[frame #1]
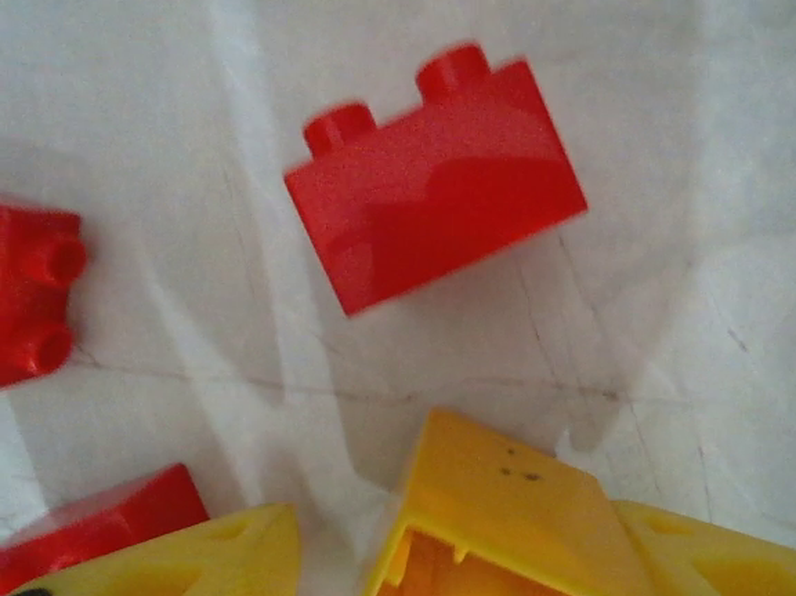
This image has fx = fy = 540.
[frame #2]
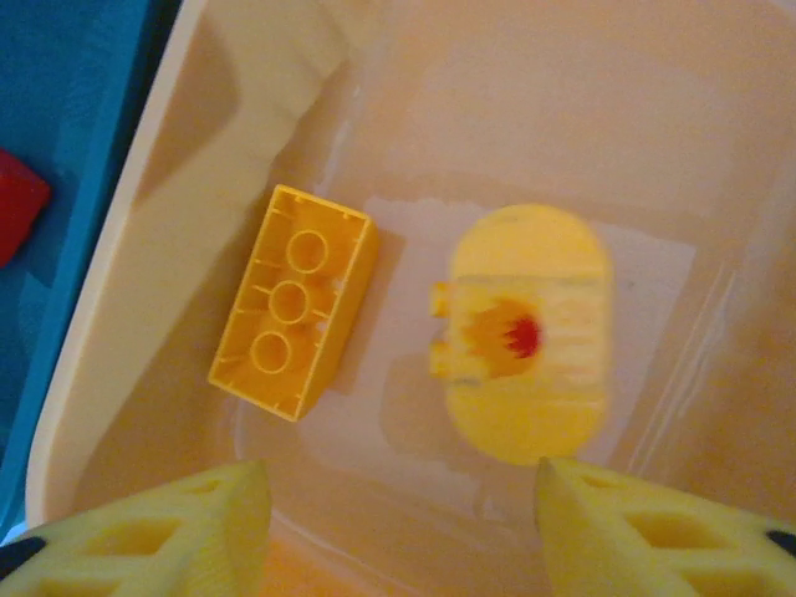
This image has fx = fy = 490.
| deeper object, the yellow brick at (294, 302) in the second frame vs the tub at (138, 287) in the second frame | The yellow brick. |
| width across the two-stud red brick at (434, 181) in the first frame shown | 0.019 metres. |
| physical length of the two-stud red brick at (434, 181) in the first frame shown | 0.031 metres. |
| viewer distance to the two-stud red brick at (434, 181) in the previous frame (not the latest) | 0.063 metres. |
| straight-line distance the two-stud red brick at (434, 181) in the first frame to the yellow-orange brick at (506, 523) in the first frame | 0.043 metres. |
